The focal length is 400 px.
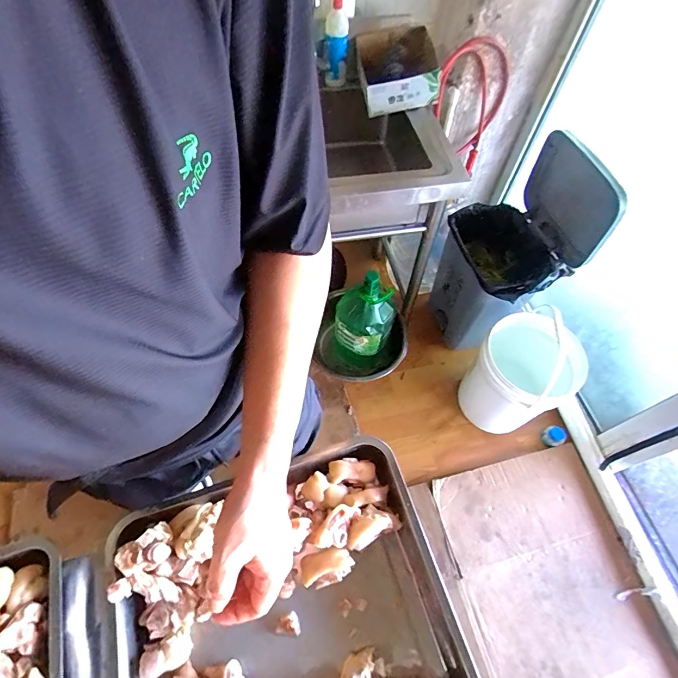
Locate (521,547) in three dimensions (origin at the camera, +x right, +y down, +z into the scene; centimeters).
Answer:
(59.3, 68.0, 129.0)

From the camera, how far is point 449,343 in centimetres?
173.6

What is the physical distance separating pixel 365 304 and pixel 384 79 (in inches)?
26.68

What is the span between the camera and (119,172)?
18.6cm

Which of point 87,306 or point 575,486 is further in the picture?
point 575,486

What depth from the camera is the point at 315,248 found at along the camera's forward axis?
1.162ft

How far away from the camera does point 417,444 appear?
146.6cm

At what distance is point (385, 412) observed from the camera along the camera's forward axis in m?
1.525

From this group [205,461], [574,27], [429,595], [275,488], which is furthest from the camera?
[574,27]

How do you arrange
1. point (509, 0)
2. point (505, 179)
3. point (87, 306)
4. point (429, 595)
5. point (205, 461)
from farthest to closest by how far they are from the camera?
point (505, 179) → point (509, 0) → point (205, 461) → point (429, 595) → point (87, 306)

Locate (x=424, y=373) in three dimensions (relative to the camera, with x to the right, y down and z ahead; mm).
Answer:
(349, 139, 1622)

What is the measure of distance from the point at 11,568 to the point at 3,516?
1.098 m

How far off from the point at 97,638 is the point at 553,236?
4.977 ft

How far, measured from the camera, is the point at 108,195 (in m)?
0.188

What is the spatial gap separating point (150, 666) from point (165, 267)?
48.8cm

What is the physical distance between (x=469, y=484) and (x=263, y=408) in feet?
4.057

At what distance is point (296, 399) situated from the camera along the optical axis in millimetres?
381

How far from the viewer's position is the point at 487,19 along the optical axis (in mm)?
1188

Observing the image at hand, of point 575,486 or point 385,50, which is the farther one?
point 575,486

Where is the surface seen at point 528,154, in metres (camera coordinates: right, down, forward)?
(0.699, -0.679, 1.461)

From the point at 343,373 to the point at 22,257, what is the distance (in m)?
1.397

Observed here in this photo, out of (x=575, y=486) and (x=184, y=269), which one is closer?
(x=184, y=269)

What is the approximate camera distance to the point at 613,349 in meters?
1.315
